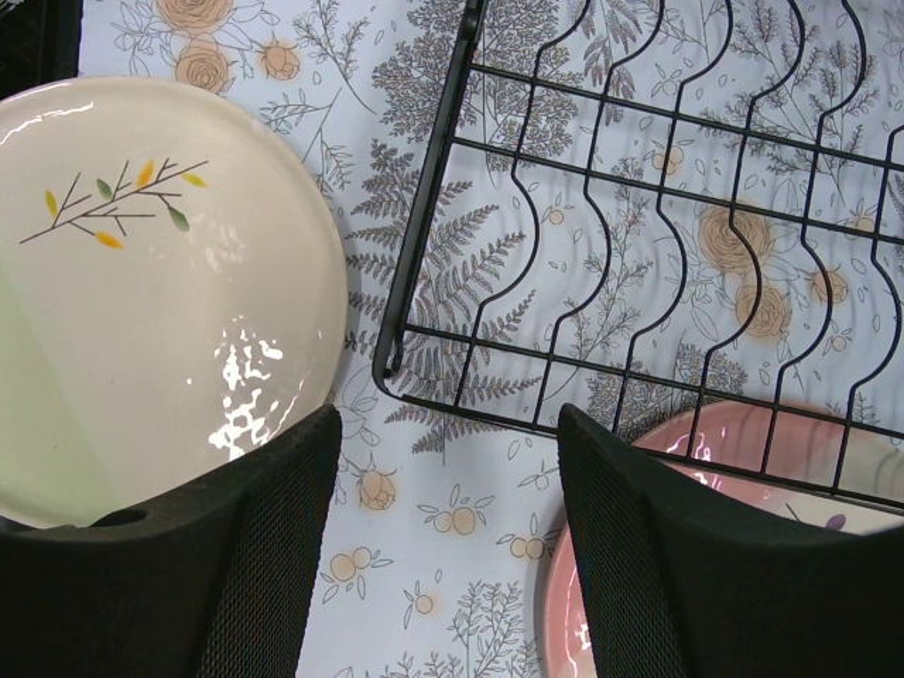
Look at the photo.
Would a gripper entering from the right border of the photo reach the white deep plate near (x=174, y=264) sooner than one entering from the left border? No
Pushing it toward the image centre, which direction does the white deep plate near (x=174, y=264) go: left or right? Right
